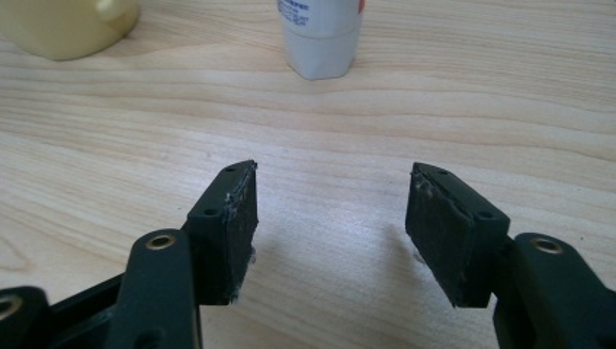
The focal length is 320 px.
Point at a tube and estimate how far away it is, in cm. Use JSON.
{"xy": [323, 37], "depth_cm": 13.4}
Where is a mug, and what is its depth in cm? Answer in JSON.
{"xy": [66, 25], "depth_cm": 15.5}
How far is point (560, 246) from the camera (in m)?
0.063
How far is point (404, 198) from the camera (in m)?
0.124
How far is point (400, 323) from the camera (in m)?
0.101
